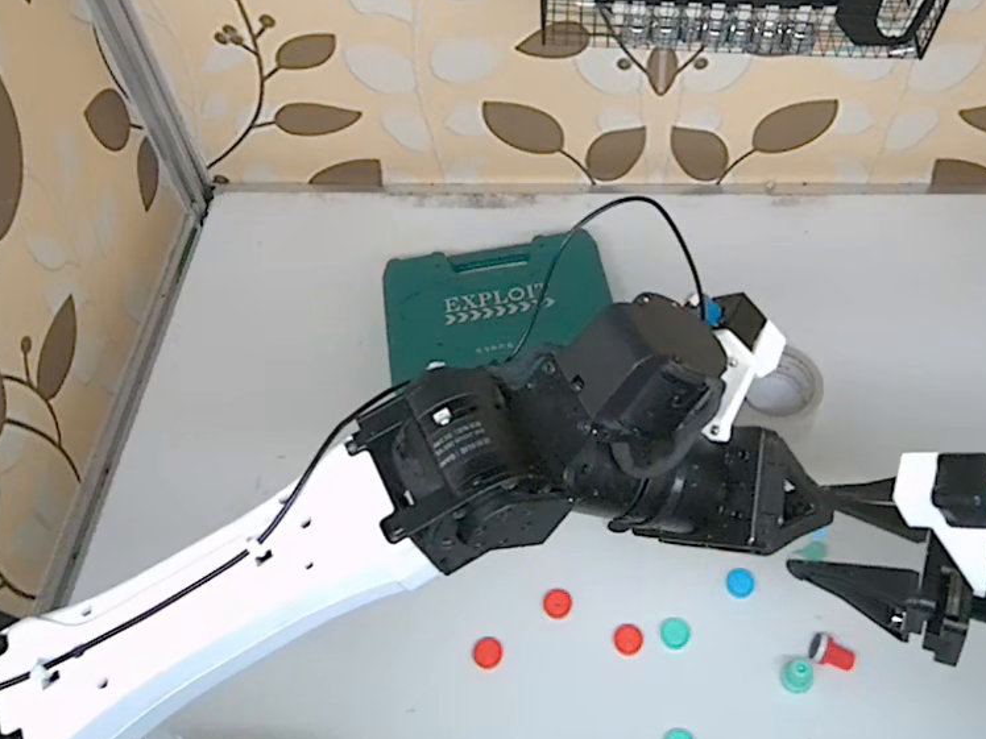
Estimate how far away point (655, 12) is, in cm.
87.2
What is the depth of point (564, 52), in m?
1.116
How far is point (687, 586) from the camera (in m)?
0.909
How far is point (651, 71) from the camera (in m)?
1.133
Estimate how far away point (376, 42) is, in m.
1.092
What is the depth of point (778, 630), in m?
0.878
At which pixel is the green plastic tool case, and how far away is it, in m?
(463, 299), 1.061 m
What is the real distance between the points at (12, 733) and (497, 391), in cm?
24.2
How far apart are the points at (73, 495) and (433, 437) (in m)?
0.772
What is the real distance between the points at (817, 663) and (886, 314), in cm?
41.7
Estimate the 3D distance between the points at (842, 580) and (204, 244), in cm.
92.5
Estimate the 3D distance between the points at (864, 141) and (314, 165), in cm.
69.6
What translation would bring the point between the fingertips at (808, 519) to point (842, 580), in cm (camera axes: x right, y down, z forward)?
1.5, 3.0, -2.7
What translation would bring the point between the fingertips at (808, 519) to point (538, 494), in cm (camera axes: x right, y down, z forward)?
-15.9, -5.1, -16.5
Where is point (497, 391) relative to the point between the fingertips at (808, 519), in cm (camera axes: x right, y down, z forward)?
-18.1, -9.4, -12.8
